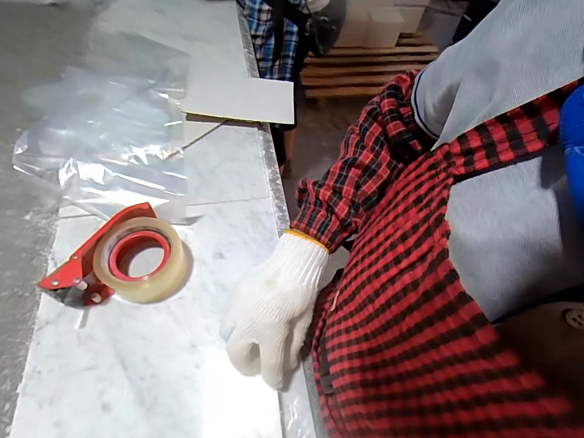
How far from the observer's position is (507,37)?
0.594 feet

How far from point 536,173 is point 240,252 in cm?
35.7

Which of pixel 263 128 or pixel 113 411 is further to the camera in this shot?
pixel 263 128

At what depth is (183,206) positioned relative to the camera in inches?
19.00

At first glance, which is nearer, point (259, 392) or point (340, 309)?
point (340, 309)

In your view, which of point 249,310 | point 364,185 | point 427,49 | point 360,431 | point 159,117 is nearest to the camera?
point 360,431

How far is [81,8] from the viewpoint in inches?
32.00

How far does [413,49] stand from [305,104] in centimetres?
97.1

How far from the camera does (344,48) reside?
79.66 inches

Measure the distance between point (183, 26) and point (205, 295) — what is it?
27.39 inches

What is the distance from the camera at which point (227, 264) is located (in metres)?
0.437

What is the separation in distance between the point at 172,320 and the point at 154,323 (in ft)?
0.068

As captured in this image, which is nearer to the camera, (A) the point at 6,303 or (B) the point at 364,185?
(B) the point at 364,185

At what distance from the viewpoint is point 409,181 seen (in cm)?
21.5

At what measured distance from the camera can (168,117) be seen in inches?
22.51

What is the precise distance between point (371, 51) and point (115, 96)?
6.126ft

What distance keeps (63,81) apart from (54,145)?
0.721ft

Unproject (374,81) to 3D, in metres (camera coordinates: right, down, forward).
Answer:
(0.472, -0.794, 1.831)

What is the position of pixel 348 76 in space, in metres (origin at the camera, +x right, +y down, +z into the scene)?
(0.336, -0.854, 1.907)

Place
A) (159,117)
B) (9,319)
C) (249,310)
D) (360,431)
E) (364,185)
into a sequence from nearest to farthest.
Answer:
(360,431) → (249,310) → (364,185) → (9,319) → (159,117)

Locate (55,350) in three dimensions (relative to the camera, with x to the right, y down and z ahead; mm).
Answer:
(-270, 150, 364)

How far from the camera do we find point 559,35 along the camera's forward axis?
0.166 meters

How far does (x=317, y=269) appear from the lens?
1.114 ft
